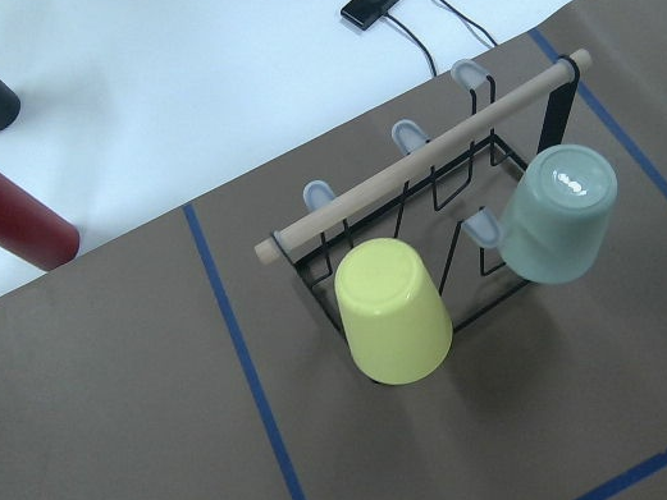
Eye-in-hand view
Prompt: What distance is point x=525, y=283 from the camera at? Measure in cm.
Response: Approx. 51.5 cm

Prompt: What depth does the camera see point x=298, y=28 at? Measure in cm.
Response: Approx. 81.2 cm

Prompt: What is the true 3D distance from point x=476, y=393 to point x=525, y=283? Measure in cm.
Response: Approx. 10.5 cm

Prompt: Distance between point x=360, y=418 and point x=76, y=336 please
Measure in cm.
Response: Approx. 28.5 cm

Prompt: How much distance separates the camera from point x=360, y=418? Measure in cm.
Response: Approx. 50.0 cm

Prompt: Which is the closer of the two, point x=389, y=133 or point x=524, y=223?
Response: Point x=524, y=223

